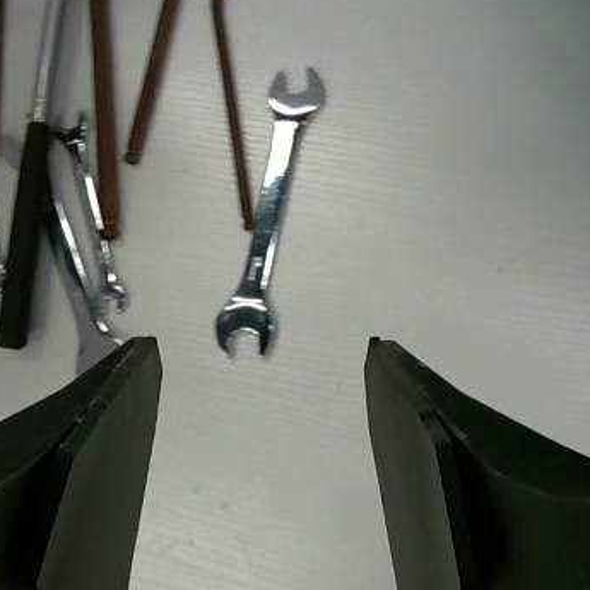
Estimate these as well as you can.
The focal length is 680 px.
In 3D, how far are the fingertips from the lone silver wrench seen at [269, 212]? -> I'd put it at 0.211 m.
